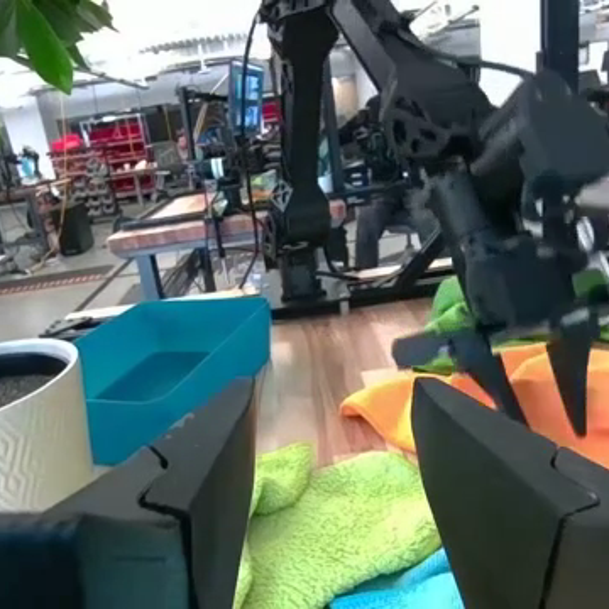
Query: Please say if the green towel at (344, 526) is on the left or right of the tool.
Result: The answer is right.
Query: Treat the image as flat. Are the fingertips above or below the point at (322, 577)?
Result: The fingertips appear above the point at (322, 577) in the image.
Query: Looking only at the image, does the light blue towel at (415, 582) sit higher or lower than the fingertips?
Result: In the image, the light blue towel at (415, 582) appears lower than the fingertips.
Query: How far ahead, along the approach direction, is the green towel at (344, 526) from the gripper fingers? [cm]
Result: Approx. 17.3 centimeters.
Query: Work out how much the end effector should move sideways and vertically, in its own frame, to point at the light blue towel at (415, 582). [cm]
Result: Move 5.3 centimeters to the right and 17.6 centimeters down.
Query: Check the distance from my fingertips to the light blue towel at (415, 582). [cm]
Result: Estimated at 22.1 centimeters.
